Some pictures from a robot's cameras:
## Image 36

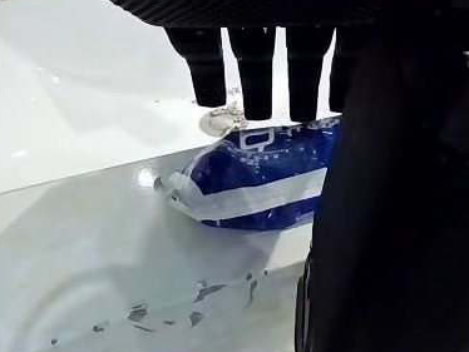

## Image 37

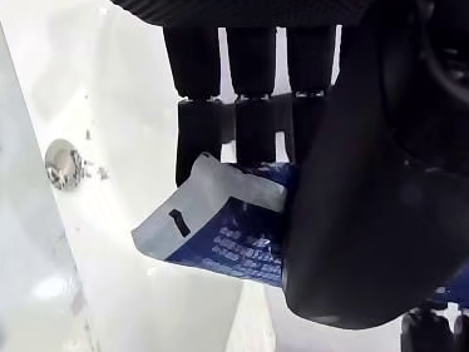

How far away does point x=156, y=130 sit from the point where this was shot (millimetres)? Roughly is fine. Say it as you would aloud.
four hundred ninety millimetres

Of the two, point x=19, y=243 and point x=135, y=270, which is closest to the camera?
point x=19, y=243

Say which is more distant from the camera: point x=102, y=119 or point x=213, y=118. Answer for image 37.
point x=102, y=119

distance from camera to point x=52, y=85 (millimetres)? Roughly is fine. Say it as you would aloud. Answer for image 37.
four hundred thirty-six millimetres

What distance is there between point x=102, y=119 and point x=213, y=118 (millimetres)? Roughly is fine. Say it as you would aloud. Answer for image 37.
three hundred eighty-one millimetres

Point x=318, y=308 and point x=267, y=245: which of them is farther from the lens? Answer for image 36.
point x=267, y=245

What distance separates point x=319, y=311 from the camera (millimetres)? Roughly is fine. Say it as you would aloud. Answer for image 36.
seventy-one millimetres

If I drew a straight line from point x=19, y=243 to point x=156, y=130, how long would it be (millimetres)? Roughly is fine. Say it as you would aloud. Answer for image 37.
three hundred eleven millimetres

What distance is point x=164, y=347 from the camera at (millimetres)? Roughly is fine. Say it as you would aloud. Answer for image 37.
four hundred twenty-four millimetres

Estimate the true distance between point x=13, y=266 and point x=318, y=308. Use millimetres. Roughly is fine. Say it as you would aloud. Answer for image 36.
one hundred sixteen millimetres

